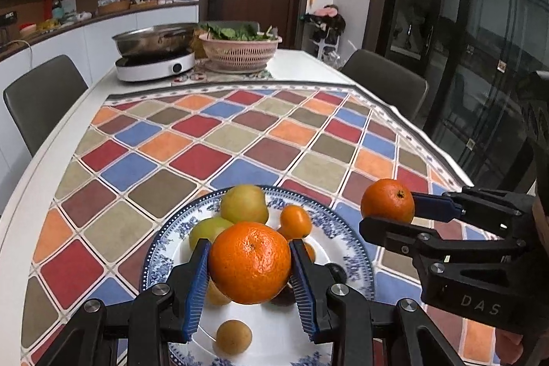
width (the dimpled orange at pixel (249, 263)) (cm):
3.7
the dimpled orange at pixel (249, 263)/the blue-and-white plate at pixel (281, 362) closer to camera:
dimpled orange
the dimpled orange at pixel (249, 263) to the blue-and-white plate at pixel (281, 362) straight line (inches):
4.8
